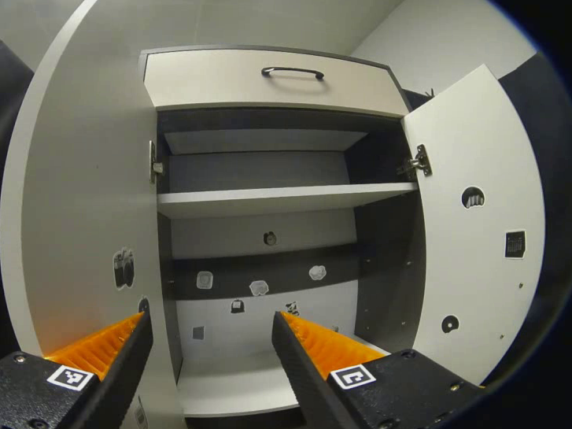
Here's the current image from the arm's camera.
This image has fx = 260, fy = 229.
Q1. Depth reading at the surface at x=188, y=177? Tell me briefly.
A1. The surface at x=188, y=177 is at a depth of 55.1 cm.

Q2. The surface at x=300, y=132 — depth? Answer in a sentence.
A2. The camera's distance to the surface at x=300, y=132 comes out to 51.1 cm.

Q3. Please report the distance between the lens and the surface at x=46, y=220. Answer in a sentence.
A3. The picture puts the surface at x=46, y=220 at a depth of 7.8 cm.

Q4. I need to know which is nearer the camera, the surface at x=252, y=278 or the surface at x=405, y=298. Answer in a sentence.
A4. Between the surface at x=252, y=278 and the surface at x=405, y=298, the one more in the foreground is the surface at x=405, y=298.

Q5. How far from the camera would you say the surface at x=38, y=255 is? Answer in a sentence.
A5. From the look of it, the surface at x=38, y=255 is 6.9 cm from the camera.

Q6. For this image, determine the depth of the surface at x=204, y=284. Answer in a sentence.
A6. The estimated depth of the surface at x=204, y=284 from the camera is 55.2 cm.

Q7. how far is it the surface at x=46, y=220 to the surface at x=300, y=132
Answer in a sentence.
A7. The surface at x=300, y=132 lies at a distance from the surface at x=46, y=220 of about 50.0 cm.

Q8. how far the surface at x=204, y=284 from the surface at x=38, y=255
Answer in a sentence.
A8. The direct distance between the surface at x=204, y=284 and the surface at x=38, y=255 works out to 51.7 cm.

